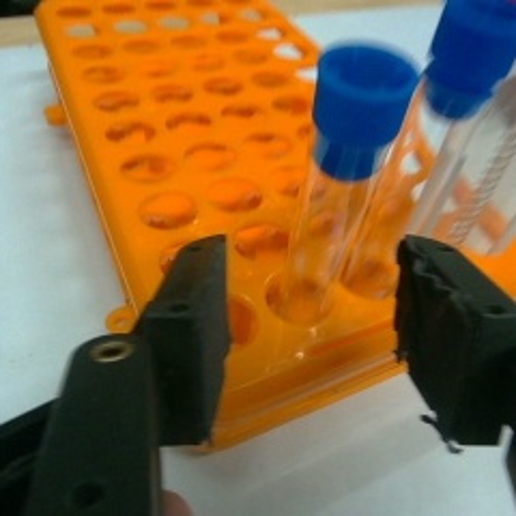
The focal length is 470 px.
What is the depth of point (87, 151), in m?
0.164
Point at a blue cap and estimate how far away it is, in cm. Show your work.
Position in the image: (484, 26)
Opposite edges: (435, 35), (508, 72)
Apparent size = sqrt((508 - 435)^2 + (72 - 35)^2) = 82 px
Physical size: about 1.4 cm
Distance from the camera = focal length * physical size / apparent size = 470 * 1.4 / 82 = 8.0 cm
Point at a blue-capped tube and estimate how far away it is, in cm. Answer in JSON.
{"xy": [366, 78], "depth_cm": 7.6}
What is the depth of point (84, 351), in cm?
7.1
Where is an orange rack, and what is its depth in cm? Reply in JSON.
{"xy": [183, 78], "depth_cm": 20.1}
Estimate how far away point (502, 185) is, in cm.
12.5
